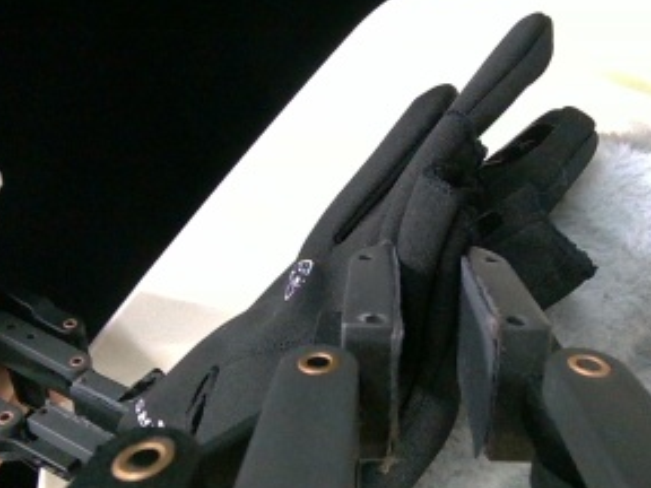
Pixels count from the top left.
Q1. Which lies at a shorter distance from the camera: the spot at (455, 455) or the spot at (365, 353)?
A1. the spot at (365, 353)

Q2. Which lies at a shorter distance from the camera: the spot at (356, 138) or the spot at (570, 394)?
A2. the spot at (570, 394)

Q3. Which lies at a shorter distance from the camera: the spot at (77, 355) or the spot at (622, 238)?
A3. the spot at (622, 238)

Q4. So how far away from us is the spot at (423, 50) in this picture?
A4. 225 mm

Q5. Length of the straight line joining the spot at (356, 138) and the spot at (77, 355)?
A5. 161 mm

